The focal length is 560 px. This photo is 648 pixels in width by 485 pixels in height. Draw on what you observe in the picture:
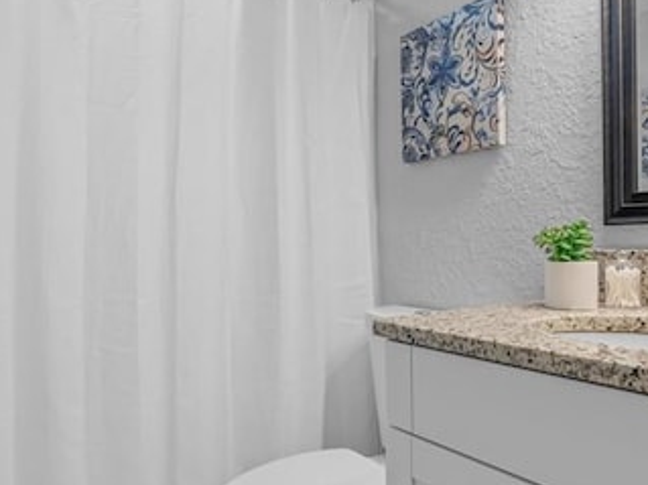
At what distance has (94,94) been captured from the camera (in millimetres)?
1527

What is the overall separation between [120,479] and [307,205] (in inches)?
37.0

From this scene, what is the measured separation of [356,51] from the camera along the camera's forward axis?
1926mm

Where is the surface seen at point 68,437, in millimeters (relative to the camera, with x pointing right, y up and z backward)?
(-618, -476, -1426)

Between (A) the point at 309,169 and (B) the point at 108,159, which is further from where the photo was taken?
(A) the point at 309,169

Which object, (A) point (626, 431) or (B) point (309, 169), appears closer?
(A) point (626, 431)

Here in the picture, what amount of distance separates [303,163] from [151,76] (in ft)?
1.68

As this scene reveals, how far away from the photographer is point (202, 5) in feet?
5.48

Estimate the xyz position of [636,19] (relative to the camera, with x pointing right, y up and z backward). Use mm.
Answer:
(680, 485, -1177)

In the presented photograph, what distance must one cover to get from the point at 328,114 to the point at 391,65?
0.29 metres

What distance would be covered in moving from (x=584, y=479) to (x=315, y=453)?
1.03 meters

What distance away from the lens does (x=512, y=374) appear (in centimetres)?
77

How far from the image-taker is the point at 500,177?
59.6 inches

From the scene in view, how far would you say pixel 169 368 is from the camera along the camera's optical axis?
1.64 meters

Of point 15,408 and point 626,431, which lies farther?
point 15,408

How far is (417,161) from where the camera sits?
1.79 m

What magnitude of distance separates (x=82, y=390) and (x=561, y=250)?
1.19 metres

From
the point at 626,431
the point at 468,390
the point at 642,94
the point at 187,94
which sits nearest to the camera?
the point at 626,431

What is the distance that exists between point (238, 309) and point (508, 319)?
0.94 meters

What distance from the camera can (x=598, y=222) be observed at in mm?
1264

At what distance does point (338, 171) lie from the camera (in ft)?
6.21

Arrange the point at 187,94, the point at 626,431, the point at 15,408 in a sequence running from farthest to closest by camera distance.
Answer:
the point at 187,94 → the point at 15,408 → the point at 626,431

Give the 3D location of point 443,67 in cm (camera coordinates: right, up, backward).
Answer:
(36, 52, -167)
